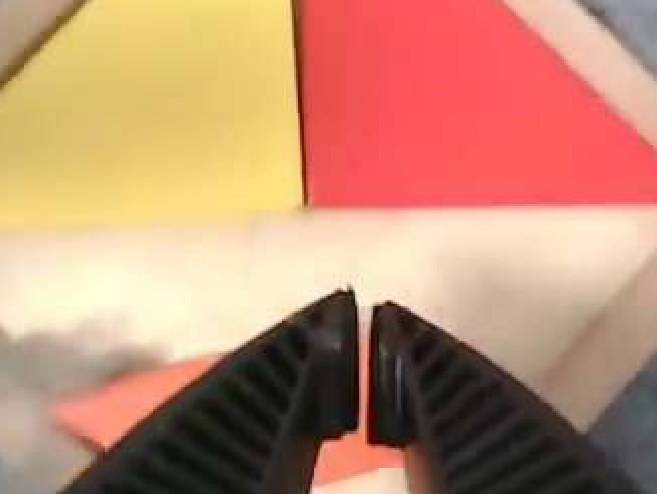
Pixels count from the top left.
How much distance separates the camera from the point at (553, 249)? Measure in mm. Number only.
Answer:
162
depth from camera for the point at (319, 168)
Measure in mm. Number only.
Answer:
153
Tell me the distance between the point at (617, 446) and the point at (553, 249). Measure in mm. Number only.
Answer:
38
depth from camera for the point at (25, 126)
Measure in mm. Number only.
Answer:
153
